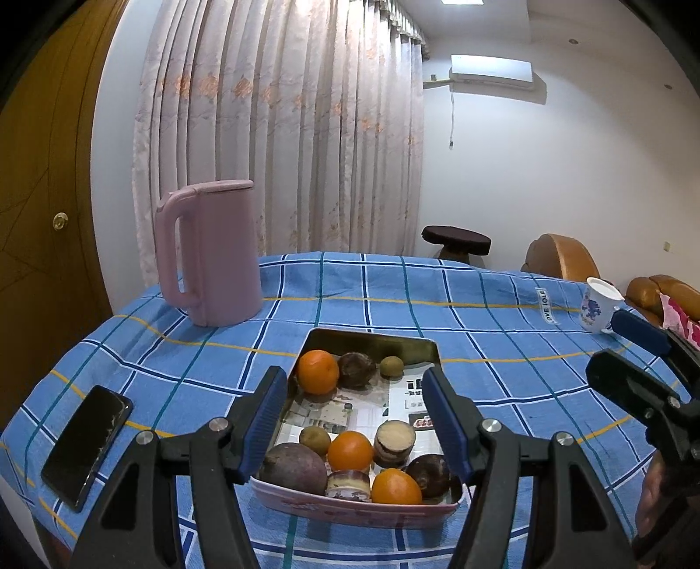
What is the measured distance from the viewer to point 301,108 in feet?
3.531

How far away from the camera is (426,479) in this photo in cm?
16.2

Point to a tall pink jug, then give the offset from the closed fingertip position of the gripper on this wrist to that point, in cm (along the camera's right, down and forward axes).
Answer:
(210, 253), offset (-20.0, -10.2, 20.8)

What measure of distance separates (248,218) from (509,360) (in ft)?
1.418

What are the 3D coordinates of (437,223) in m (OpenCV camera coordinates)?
(0.878, -0.808, 2.610)

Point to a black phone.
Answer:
(88, 440)

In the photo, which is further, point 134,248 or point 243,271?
point 134,248

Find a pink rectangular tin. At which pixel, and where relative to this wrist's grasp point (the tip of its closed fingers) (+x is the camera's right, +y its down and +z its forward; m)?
(376, 337), offset (0.028, 0.007, 0.176)

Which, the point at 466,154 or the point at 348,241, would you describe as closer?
the point at 348,241

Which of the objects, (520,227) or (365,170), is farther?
(520,227)

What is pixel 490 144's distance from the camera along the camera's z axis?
2025 mm

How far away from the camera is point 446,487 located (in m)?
0.155

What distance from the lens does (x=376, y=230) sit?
6.763 ft

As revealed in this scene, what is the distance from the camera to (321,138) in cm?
126.8

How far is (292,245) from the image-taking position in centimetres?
135.3

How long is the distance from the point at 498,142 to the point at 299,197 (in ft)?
6.732

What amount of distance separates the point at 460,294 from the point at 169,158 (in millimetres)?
948

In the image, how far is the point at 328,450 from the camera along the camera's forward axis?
0.612 ft

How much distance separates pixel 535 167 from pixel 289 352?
107.00 inches

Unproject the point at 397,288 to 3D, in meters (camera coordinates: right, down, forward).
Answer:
(0.082, -0.024, 0.486)
